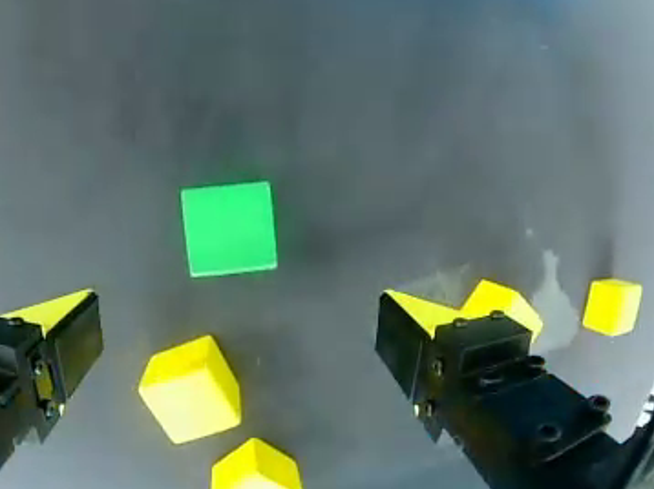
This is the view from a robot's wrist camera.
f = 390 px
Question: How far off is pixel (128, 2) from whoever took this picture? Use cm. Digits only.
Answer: 12.7

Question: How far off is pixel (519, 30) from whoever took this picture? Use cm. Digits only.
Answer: 16.6

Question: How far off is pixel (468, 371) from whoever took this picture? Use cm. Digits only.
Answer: 7.5

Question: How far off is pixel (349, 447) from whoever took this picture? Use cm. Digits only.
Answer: 18.0

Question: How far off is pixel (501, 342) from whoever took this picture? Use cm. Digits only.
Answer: 7.7

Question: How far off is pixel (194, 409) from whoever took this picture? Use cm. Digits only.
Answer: 12.9

